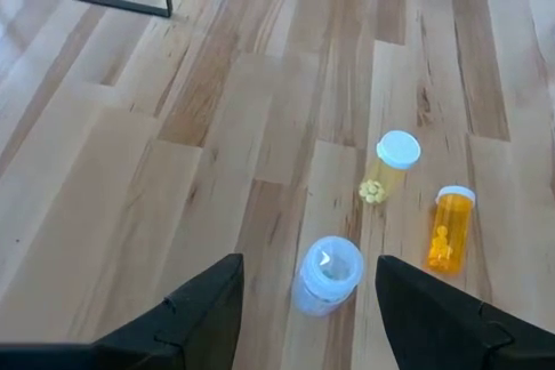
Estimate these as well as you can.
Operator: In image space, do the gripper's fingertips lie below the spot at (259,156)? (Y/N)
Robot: Y.
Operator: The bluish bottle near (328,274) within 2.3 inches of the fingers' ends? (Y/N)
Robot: N.
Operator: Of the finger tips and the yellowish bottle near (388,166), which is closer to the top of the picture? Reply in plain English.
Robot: The yellowish bottle near (388,166) is closer to the top edge than the finger tips.
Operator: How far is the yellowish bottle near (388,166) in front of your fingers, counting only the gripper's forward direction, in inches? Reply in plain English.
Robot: To be level with the yellowish bottle near (388,166), the gripper must still advance 5.6 inches.
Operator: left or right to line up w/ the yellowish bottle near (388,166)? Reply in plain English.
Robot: The yellowish bottle near (388,166) is positioned to the gripper's right.
